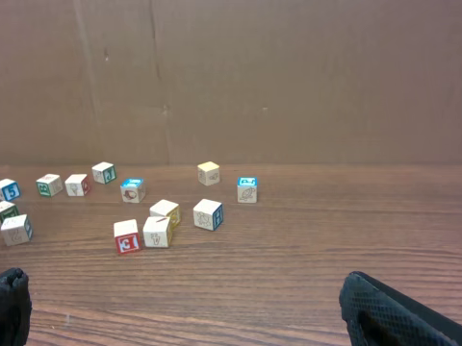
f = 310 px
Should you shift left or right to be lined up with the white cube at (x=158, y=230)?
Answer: left
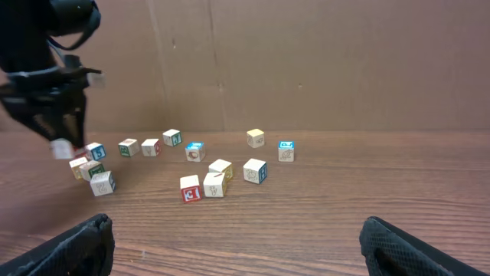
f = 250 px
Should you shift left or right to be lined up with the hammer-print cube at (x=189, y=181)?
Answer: left
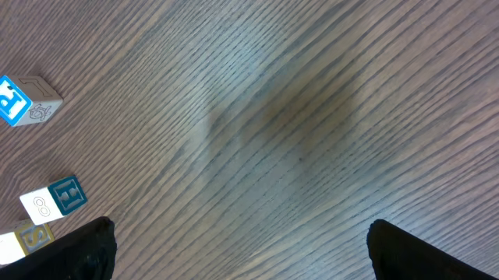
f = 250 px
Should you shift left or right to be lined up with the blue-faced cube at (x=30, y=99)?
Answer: left
